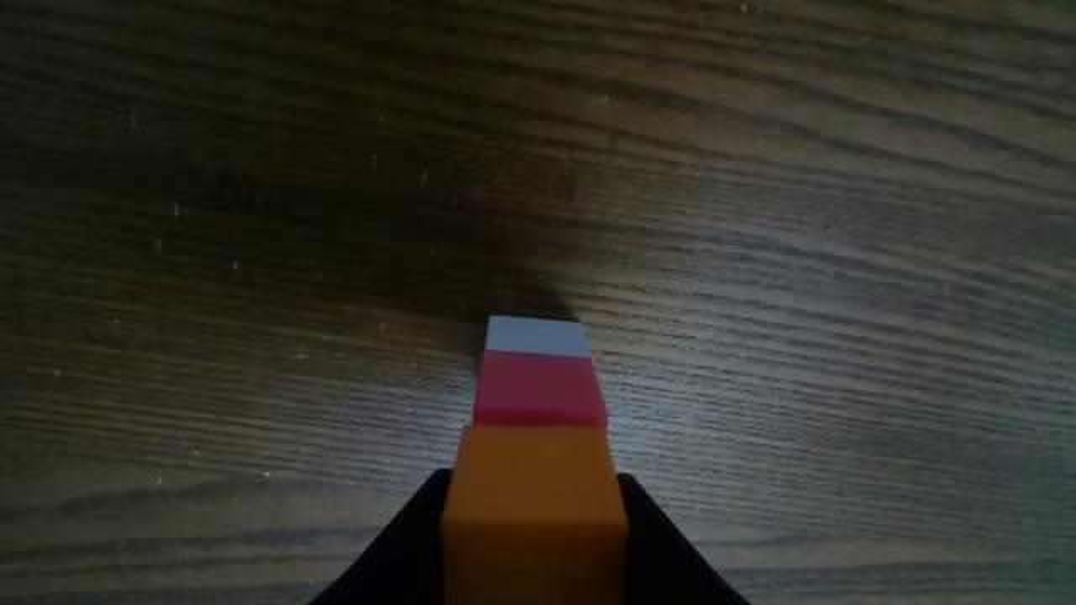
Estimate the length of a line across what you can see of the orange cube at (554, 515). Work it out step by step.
Physical size ≈ 2.6 cm
Endpoints: (443, 515), (624, 515)
Size in pixels = 624 - 443 = 181 px
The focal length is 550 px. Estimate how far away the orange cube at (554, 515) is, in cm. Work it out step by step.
Depth = focal length * physical size / size in pixels = 550 * 2.6 / 181 = 7.9 cm
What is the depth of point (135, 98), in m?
0.134
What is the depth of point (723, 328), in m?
0.154
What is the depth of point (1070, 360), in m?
0.159
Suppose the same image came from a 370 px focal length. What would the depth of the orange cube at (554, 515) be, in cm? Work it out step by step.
Depth = focal length * physical size / size in pixels = 370 * 2.6 / 181 = 5.3 cm
